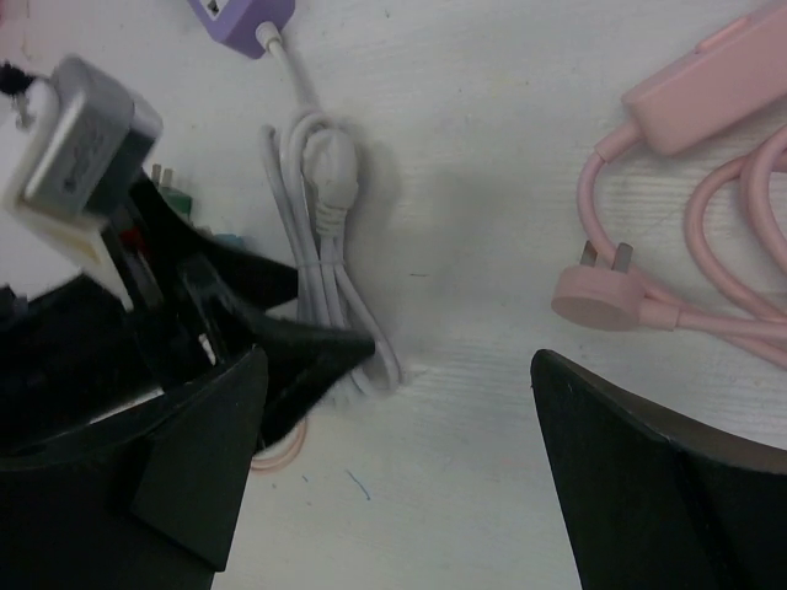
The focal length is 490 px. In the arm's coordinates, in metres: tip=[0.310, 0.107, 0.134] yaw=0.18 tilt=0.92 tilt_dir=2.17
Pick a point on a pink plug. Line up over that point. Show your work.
Pink plug: pixel (598, 295)
Where the gripper would land: (510, 323)
Error right in the picture ≈ 0.048 m
Error up in the picture ≈ 0.018 m
Picture right, in the arm's axes = (cos(yaw), sin(yaw)) = (cos(0.18), sin(0.18)) = (0.984, 0.179)
Picture up, in the arm's axes = (-sin(yaw), cos(yaw)) = (-0.179, 0.984)
Move = error right · picture right + error up · picture up = 0.048 · (0.984, 0.179) + 0.018 · (-0.179, 0.984) = (0.044, 0.026) m
Target = tip + move = (0.310, 0.107) + (0.044, 0.026) = (0.354, 0.133) m
Distance to move = √(0.044² + 0.026²) = 0.051 m
Lined up already (within 0.02 m)? 0.051 ≥ 0.02, so no
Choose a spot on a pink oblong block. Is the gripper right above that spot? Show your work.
Pink oblong block: pixel (707, 81)
Where the gripper would land: (510, 323)
Error right in the picture ≈ 0.084 m
Error up in the picture ≈ 0.094 m
Picture right, in the arm's axes = (cos(yaw), sin(yaw)) = (cos(0.18), sin(0.18)) = (0.984, 0.179)
Picture up, in the arm's axes = (-sin(yaw), cos(yaw)) = (-0.179, 0.984)
Move = error right · picture right + error up · picture up = 0.084 · (0.984, 0.179) + 0.094 · (-0.179, 0.984) = (0.066, 0.108) m
Target = tip + move = (0.310, 0.107) + (0.066, 0.108) = (0.376, 0.215) m
Distance to move = √(0.066² + 0.108²) = 0.127 m
Lined up (within 0.02 m)? 0.127 ≥ 0.02, so no
